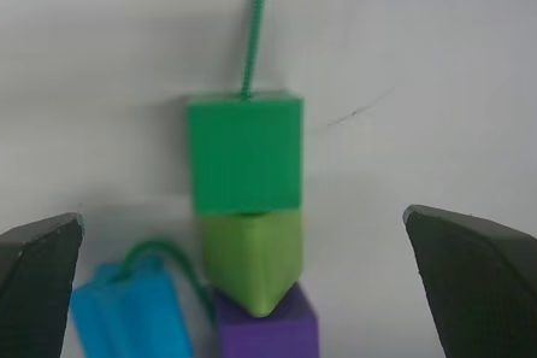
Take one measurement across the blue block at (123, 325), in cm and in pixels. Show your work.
True size ≈ 3.0 cm
Edges: (80, 339), (179, 309)
Size in pixels = √((179 − 80)² + (339 − 309)²) = 103 px
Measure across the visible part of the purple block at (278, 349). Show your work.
True size ≈ 2.7 cm
Edges: (219, 353), (318, 347)
Size in pixels = √((318 − 219)² + (353 − 347)²) = 99 px
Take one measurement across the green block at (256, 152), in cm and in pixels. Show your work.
True size ≈ 2.7 cm
Edges: (191, 155), (301, 151)
Size in pixels = √((301 − 191)² + (155 − 151)²) = 110 px
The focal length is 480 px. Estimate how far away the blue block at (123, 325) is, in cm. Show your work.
Distance from the camera = focal length × true size ÷ size in pixels = 480 × 3.0 ÷ 103 = 14.0 cm
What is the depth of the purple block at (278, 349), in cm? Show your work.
Distance from the camera = focal length × true size ÷ size in pixels = 480 × 2.7 ÷ 99 = 13.1 cm
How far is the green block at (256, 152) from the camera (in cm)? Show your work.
Distance from the camera = focal length × true size ÷ size in pixels = 480 × 2.7 ÷ 110 = 11.8 cm
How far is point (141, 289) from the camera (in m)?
0.13
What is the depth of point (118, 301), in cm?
13.0
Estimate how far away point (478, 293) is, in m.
0.08
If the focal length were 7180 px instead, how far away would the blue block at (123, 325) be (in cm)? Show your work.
Distance from the camera = focal length × true size ÷ size in pixels = 7180 × 3.0 ÷ 103 = 209.1 cm
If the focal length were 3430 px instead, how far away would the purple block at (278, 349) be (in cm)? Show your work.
Distance from the camera = focal length × true size ÷ size in pixels = 3430 × 2.7 ÷ 99 = 93.5 cm
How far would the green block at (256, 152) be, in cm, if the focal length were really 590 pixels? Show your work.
Distance from the camera = focal length × true size ÷ size in pixels = 590 × 2.7 ÷ 110 = 14.5 cm
